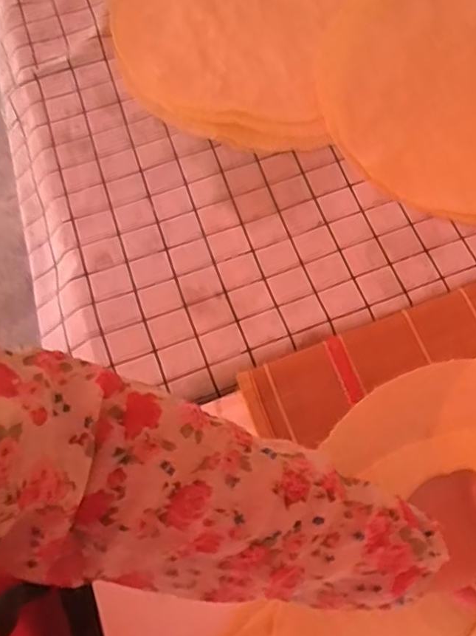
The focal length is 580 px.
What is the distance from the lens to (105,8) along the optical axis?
733 millimetres

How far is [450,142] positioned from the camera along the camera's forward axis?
0.623 meters

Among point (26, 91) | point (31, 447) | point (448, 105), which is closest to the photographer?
point (31, 447)

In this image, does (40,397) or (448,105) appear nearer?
(40,397)

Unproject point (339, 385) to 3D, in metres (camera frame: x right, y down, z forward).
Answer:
(0.092, 0.060, 0.523)

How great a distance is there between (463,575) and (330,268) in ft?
1.015

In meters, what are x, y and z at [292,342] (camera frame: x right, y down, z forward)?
(0.054, 0.023, 0.561)

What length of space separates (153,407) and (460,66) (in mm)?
571

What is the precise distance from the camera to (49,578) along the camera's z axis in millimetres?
321

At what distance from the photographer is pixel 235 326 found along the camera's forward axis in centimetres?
57.9

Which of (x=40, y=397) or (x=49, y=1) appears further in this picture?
(x=49, y=1)

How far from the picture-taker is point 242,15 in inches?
26.84

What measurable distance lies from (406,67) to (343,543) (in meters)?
0.541

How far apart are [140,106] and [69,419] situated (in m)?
0.485

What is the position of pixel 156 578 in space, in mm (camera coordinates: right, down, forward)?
(-44, 142, 339)

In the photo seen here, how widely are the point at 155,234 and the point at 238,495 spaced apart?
0.359 meters

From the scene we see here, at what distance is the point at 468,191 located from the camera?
1.962 feet

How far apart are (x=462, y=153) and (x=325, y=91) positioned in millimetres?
171

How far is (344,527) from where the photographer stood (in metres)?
0.343

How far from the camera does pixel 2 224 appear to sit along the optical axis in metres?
1.590

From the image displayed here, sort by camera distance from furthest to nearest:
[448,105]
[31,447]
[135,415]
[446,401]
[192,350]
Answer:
[448,105], [192,350], [446,401], [135,415], [31,447]

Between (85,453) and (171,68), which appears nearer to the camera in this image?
(85,453)

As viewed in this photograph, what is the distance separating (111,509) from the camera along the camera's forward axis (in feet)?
1.005
